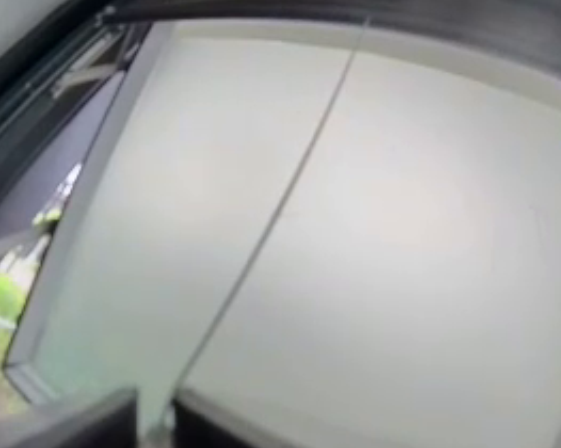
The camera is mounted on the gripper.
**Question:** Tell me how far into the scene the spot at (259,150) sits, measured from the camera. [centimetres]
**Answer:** 47.1

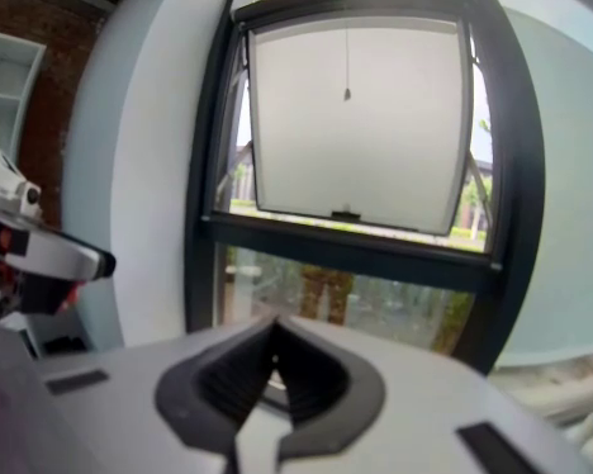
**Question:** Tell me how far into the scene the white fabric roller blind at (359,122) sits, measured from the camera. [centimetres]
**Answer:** 60.4

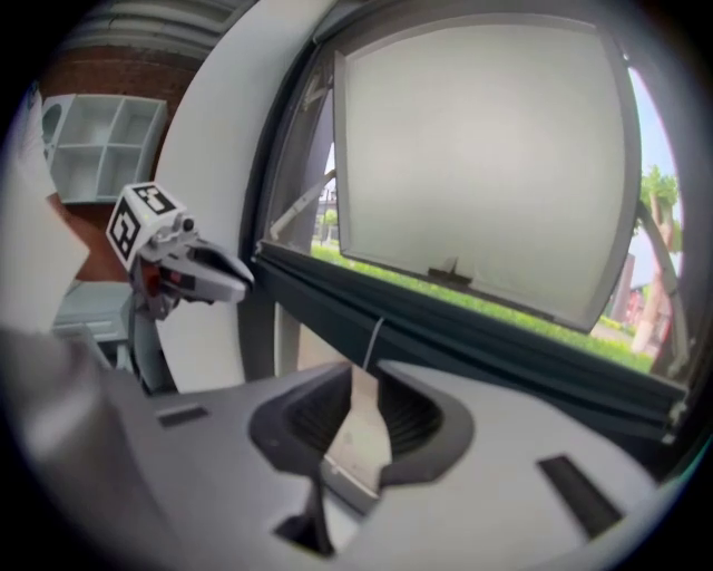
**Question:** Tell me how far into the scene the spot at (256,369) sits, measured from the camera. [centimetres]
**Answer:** 53.5

